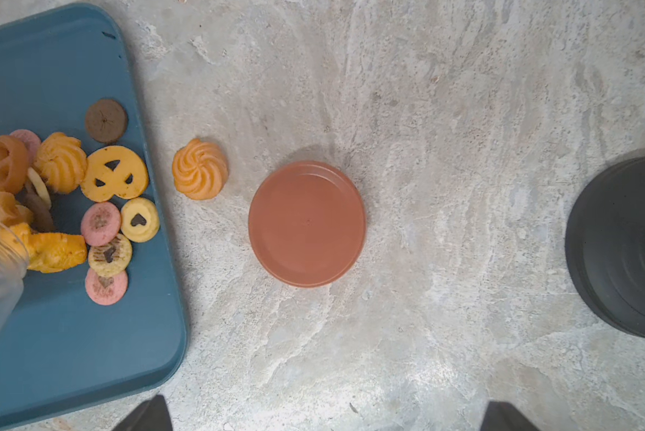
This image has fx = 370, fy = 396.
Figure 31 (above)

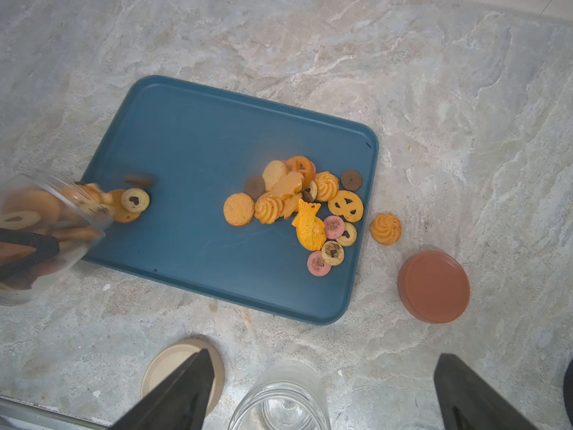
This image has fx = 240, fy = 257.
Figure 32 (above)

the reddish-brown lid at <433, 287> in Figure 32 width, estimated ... 88 mm
